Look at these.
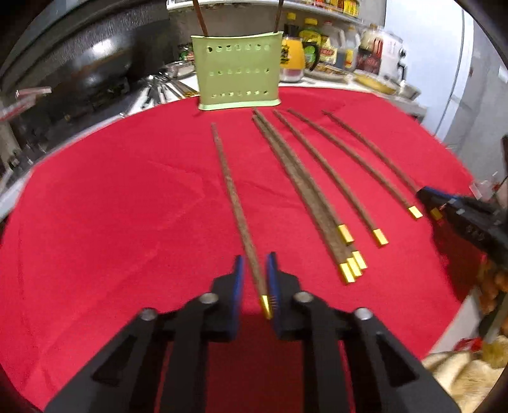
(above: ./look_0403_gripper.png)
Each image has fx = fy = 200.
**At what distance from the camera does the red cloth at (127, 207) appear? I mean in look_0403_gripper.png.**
about 0.163 m

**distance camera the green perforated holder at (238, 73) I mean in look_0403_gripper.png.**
about 0.244 m

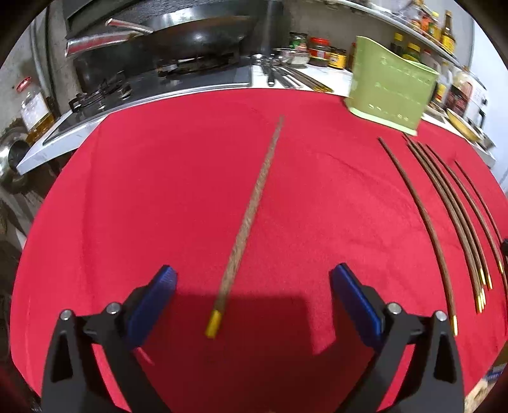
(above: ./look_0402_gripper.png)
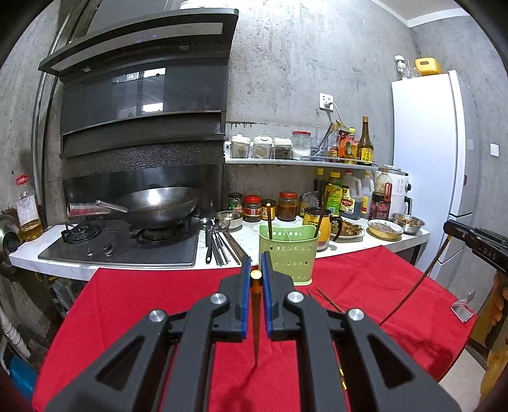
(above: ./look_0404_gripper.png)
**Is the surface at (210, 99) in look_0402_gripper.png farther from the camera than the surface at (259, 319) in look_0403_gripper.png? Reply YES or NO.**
YES

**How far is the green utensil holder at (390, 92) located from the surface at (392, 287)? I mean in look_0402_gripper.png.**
about 0.276 m

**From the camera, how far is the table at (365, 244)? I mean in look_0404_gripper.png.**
about 0.664 m

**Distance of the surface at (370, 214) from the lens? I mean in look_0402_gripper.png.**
about 0.141 m

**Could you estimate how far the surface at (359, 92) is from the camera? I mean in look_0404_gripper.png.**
about 0.858 m

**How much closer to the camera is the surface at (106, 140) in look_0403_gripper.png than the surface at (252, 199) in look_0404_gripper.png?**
0.625 m

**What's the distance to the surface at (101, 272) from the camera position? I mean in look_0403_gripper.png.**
about 0.121 m

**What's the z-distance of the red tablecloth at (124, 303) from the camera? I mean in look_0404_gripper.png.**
about 0.335 m

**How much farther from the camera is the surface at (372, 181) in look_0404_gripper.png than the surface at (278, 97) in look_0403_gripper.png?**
0.615 m

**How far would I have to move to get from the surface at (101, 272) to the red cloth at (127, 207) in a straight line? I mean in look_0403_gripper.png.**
about 0.069 m

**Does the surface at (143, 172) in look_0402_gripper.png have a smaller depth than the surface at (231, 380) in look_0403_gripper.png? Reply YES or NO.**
NO

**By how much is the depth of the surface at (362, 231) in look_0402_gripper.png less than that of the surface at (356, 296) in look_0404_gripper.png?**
0.261 m

